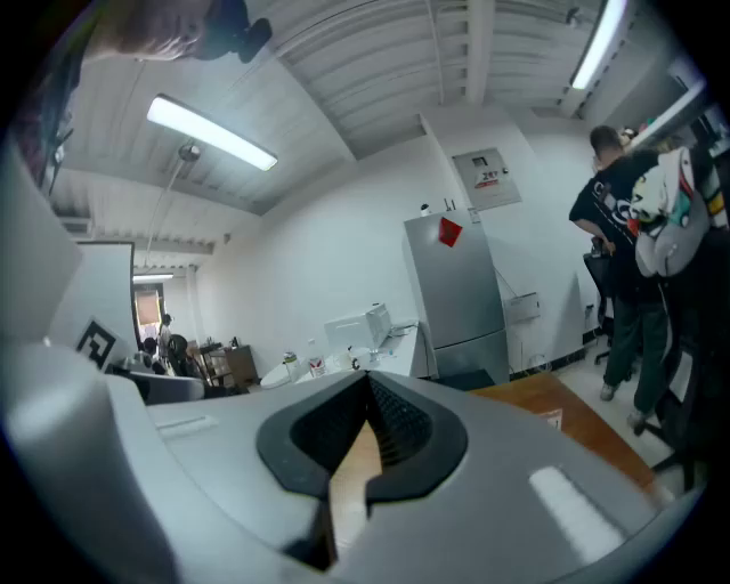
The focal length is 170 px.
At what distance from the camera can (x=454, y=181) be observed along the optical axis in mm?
1361

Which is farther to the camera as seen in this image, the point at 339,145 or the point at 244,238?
the point at 244,238

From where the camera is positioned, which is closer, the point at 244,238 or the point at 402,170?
the point at 402,170

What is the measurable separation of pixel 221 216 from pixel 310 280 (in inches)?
86.80

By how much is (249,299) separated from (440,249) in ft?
9.55

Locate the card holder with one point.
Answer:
(553, 419)

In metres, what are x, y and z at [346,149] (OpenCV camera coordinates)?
(-0.242, -1.631, 1.687)

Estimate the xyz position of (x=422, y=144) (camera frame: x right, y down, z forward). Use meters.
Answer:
(0.624, -1.625, 1.544)

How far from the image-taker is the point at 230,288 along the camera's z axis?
2779 mm

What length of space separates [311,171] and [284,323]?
2160 millimetres

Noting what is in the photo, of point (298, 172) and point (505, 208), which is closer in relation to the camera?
point (505, 208)

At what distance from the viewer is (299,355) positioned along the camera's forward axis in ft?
7.19

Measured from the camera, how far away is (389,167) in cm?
168.7

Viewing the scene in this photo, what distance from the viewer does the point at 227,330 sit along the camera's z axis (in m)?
2.88

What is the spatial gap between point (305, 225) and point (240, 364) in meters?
2.60

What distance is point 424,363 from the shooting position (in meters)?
1.57

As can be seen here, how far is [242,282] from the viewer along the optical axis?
8.628ft

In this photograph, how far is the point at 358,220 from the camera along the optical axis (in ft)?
5.99
